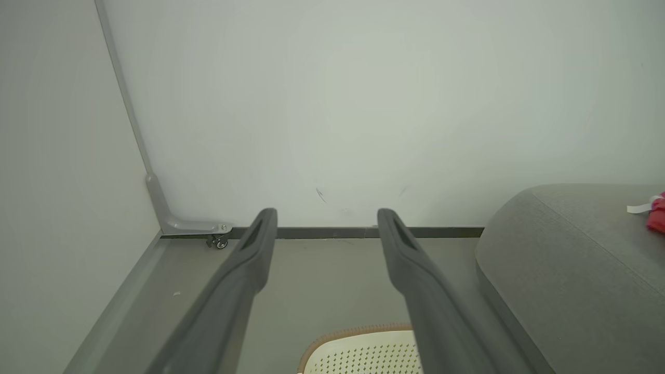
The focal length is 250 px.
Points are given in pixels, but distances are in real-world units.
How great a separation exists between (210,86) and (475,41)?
68.6 centimetres

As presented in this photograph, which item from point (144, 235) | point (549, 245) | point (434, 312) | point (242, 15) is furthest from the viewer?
point (144, 235)

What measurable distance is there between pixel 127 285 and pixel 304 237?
0.52 m

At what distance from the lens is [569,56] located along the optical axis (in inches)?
25.21

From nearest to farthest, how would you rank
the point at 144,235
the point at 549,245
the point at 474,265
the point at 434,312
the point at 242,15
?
the point at 434,312, the point at 549,245, the point at 242,15, the point at 144,235, the point at 474,265

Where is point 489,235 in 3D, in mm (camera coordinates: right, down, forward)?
(409, 99, 655)

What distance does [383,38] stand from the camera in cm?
61.4

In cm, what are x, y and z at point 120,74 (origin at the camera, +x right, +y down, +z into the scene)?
(-53.2, -30.9, 60.9)

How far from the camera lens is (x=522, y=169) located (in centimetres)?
83.3

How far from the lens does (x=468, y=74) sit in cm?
66.4

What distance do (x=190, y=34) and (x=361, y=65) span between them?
420 millimetres

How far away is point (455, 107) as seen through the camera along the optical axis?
71.0 centimetres

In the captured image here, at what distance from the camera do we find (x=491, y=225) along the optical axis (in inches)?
25.73

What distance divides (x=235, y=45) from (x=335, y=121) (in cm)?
31.0

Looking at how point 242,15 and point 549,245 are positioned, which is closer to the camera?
point 549,245

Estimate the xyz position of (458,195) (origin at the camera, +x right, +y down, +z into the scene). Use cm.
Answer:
(43.4, -0.9, 87.2)

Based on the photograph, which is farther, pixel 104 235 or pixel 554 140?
pixel 554 140

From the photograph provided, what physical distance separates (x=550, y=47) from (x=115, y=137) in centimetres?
112.9

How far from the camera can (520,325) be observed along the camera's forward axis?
0.54 m

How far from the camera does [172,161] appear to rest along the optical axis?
0.74 metres

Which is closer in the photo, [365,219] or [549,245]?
[549,245]

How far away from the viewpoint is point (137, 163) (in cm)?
68.3

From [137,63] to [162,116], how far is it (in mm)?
134
